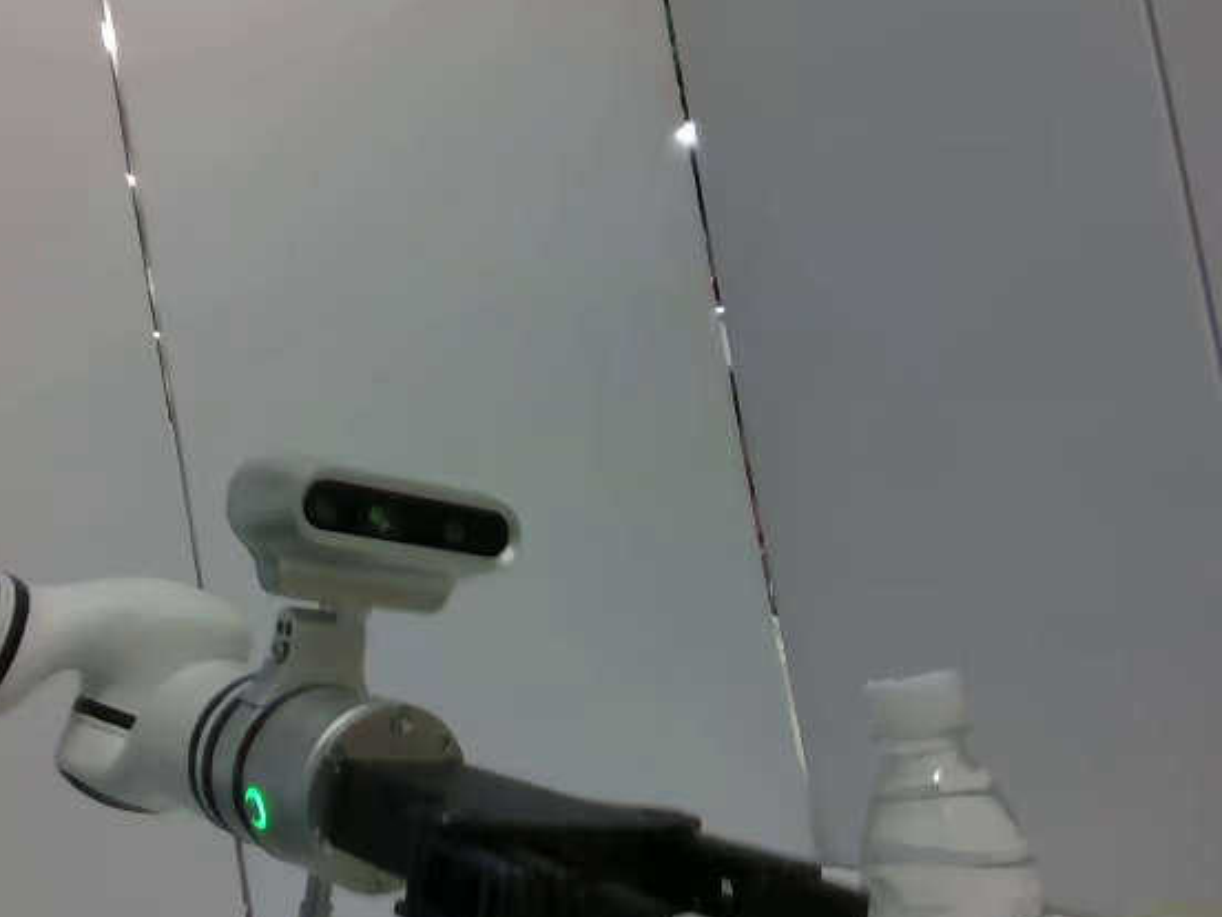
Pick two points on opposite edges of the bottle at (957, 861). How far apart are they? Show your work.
Physical span ~ 5.5 cm
Edge pixels: (863, 877), (1031, 849)
Span in pixels = sqrt((1031 - 863)**2 + (877 - 849)**2) = 170 px
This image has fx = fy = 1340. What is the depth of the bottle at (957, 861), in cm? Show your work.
Distance from the camera = focal length * physical span / span in pixels = 1340 * 5.5 / 170 = 43.4 cm
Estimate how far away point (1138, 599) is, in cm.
68.2
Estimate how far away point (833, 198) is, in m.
0.856
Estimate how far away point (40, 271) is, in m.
0.827
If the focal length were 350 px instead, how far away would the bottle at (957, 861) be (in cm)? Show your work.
Distance from the camera = focal length * physical span / span in pixels = 350 * 5.5 / 170 = 11.3 cm
